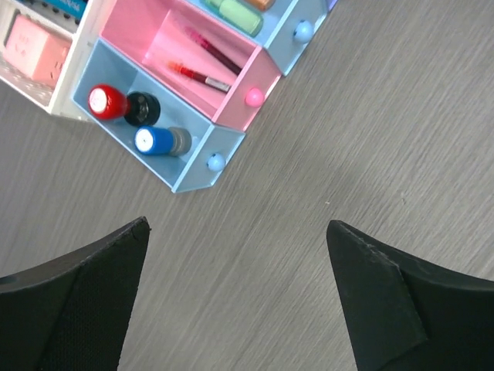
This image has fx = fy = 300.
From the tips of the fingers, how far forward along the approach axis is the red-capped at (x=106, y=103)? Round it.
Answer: 18 centimeters.
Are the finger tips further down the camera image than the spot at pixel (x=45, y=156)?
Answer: Yes.
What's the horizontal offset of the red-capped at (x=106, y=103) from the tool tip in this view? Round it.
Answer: 14 centimeters to the left.
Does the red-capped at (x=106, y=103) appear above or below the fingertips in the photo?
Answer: Above.
